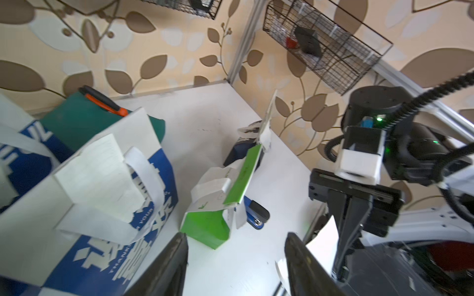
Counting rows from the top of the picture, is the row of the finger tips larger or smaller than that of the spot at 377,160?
larger

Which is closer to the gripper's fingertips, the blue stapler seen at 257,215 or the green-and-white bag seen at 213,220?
green-and-white bag

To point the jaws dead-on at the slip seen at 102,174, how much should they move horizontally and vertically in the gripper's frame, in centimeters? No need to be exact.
17 to the left / 3 down

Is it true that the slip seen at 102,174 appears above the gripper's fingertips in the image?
yes

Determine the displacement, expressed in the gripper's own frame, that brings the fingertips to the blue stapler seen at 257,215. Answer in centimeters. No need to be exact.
6 to the right / 28 down / 27 forward

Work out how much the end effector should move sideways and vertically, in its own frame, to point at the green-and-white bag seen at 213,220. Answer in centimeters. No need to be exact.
5 to the left / 17 down

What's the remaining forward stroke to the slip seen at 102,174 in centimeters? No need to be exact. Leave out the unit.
11

